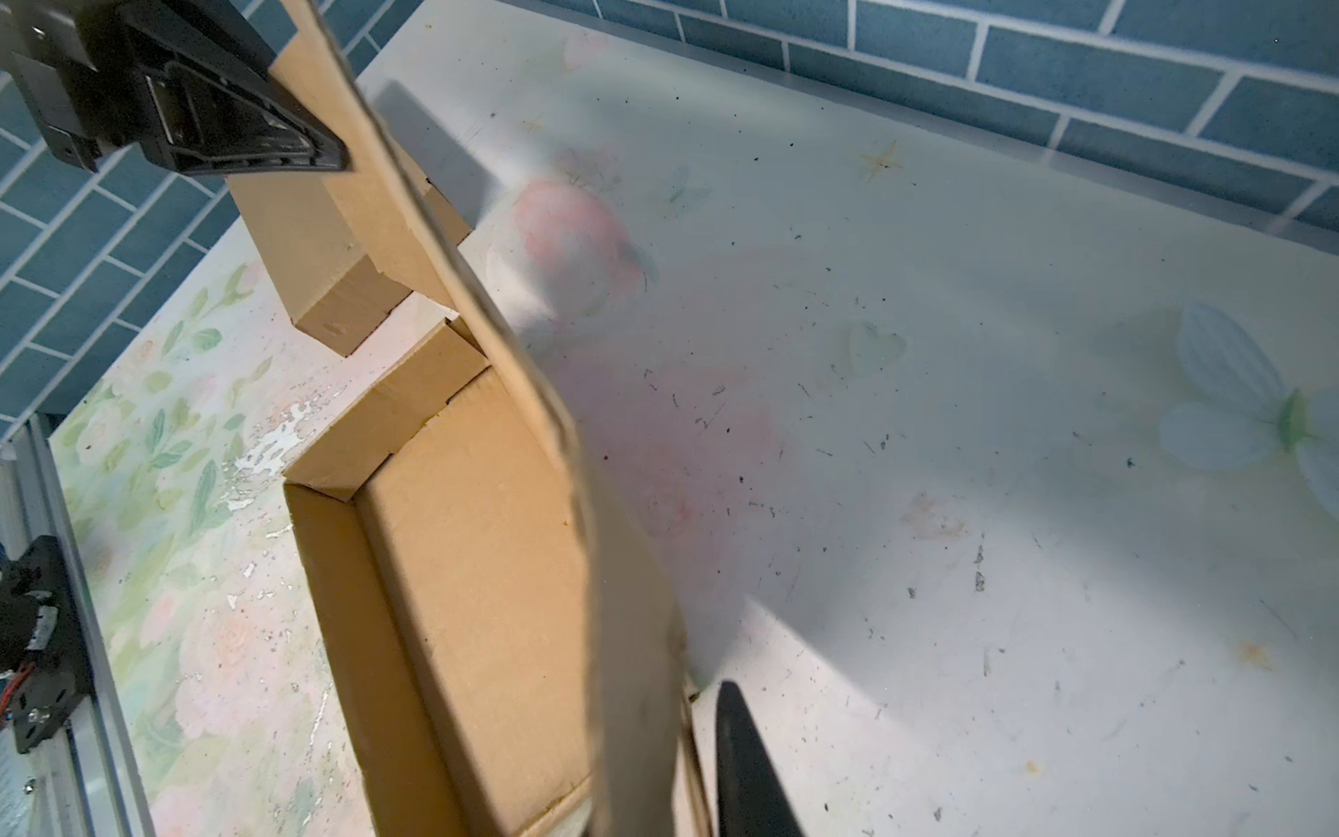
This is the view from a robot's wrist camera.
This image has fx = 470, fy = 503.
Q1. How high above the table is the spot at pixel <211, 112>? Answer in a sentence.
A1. It's 7.4 inches up.

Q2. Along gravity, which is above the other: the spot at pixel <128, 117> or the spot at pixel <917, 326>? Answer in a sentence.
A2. It's the spot at pixel <128, 117>.

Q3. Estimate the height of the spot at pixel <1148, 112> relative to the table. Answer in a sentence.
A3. Its height is 0.7 inches.

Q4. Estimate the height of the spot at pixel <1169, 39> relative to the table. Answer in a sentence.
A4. Its height is 2.1 inches.

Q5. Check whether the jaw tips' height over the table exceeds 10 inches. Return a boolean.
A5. False

